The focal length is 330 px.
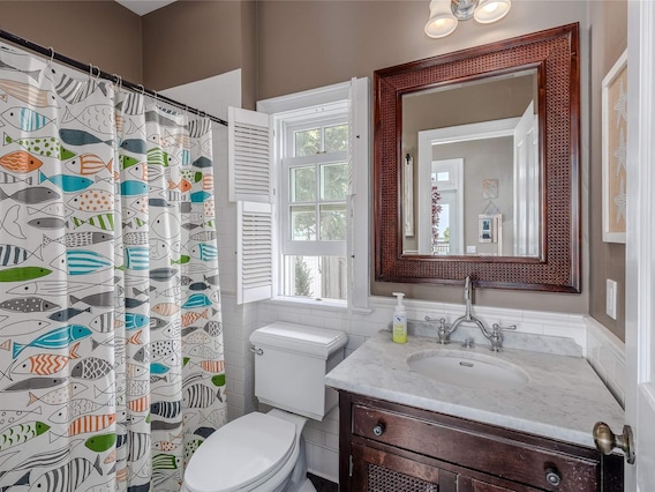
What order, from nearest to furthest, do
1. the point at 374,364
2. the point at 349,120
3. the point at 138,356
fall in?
1. the point at 374,364
2. the point at 138,356
3. the point at 349,120

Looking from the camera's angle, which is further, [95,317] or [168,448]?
[168,448]

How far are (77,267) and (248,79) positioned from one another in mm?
1346

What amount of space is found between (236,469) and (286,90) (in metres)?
1.85

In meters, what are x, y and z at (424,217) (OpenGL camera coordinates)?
(0.46, 0.13, -1.53)

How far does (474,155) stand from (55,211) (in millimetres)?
1621

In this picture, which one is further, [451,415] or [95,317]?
[95,317]

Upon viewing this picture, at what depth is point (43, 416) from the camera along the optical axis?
1.17m

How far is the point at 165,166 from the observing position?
160 centimetres

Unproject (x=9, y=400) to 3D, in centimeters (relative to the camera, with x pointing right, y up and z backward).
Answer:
(-104, -51, -113)

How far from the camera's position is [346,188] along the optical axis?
187cm

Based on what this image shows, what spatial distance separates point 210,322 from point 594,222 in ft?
5.80

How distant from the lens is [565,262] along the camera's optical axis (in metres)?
1.25

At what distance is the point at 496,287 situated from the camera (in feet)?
4.52

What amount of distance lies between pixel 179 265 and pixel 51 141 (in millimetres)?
680

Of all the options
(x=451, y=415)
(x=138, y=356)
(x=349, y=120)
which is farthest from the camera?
(x=349, y=120)

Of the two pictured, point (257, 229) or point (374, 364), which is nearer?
point (374, 364)

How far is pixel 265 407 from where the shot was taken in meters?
1.97

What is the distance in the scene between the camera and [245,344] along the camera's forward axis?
6.29ft

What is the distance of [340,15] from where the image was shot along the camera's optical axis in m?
1.74

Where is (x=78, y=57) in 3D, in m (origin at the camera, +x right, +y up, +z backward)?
(-1.40, 1.07, -1.94)

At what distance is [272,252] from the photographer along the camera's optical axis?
203cm

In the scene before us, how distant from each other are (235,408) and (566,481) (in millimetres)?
1635
